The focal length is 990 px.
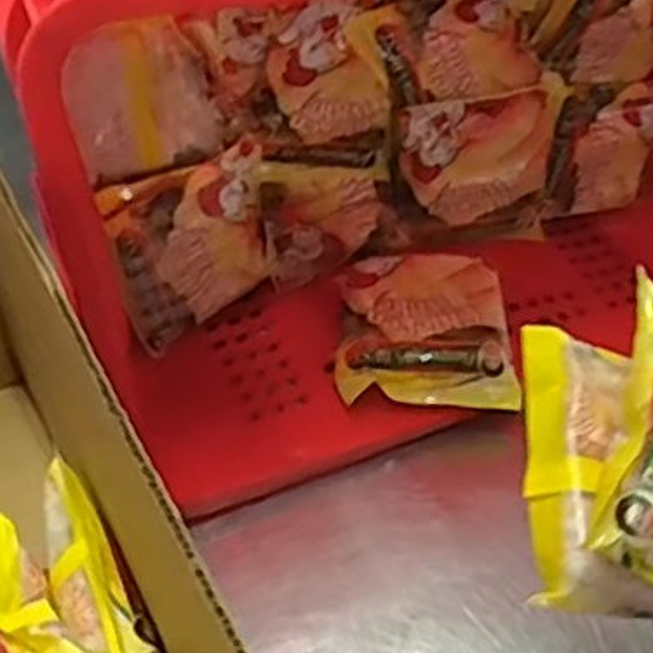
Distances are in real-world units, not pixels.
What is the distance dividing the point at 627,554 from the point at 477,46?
0.441 m

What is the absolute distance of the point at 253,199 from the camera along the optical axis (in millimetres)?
727

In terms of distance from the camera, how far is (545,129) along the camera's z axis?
77.0cm

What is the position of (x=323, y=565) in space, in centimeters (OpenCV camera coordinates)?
(-0.1, 15.1, 63.3)

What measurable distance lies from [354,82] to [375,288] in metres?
0.145

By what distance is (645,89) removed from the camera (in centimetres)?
77.6

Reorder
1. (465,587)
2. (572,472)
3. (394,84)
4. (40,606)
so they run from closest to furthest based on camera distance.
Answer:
(572,472), (40,606), (465,587), (394,84)

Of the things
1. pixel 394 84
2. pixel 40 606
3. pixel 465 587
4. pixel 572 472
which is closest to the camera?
pixel 572 472

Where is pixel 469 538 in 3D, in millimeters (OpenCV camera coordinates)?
(94, 139, 641)

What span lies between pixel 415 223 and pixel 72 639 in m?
0.418

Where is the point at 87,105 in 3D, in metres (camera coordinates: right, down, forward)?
(-0.150, -0.142, 0.665)

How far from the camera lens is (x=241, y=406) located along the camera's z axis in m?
0.717

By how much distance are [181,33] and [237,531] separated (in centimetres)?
32.8

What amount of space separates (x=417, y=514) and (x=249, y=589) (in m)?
0.118

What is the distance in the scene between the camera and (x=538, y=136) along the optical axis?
0.767 meters

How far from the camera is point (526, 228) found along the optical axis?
2.662 feet

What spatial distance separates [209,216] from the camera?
2.278 ft

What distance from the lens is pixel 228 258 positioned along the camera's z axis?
0.723 m

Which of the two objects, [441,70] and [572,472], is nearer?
[572,472]

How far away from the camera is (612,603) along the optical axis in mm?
403

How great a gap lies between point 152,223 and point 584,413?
34.7 centimetres

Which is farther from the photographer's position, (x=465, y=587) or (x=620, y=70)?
(x=620, y=70)
